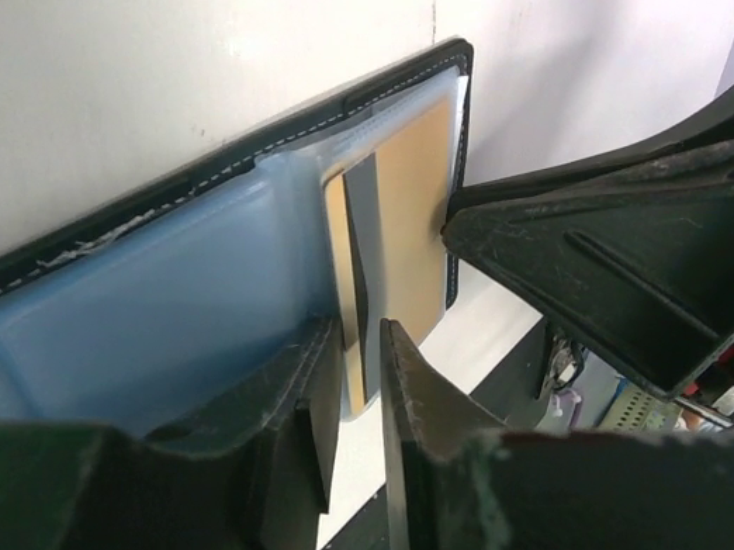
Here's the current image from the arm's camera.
The distance between the lens and the surface at column 373, row 201 is 146 millimeters.
Of the surface at column 272, row 69 and the surface at column 457, row 283, the shallower in depth is the surface at column 272, row 69.
The surface at column 637, row 318 and the surface at column 602, row 49 sit about 152 millimeters from each other.
When the surface at column 602, row 49 and the surface at column 677, row 549 are compared by distance to the camera, the closer is the surface at column 677, row 549.
From the viewpoint of this photo, the surface at column 637, row 318 is 166 millimeters away.
A straight line from the surface at column 457, row 283 to the surface at column 329, row 536 would be 117 millimeters long.
